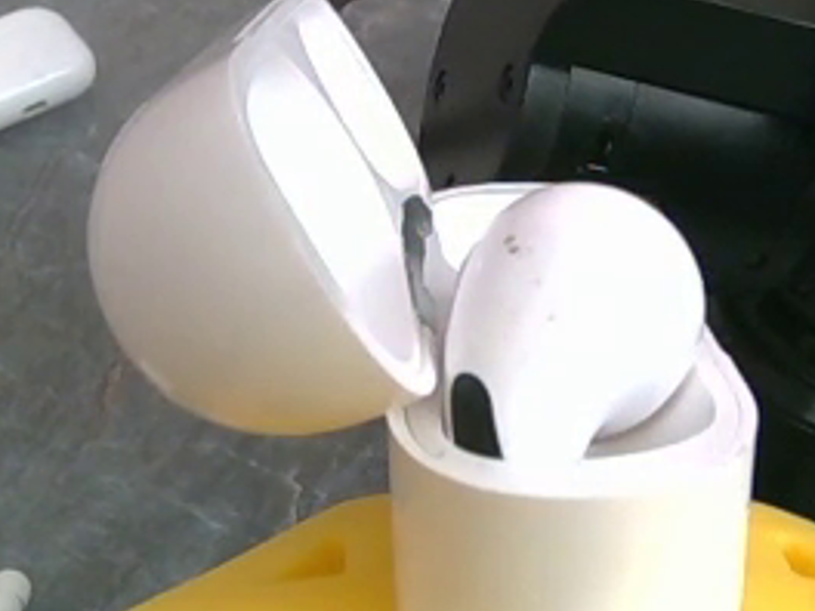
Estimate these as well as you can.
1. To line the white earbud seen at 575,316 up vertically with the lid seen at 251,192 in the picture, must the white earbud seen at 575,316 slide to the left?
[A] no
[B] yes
B
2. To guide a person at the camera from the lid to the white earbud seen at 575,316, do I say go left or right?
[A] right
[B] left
A
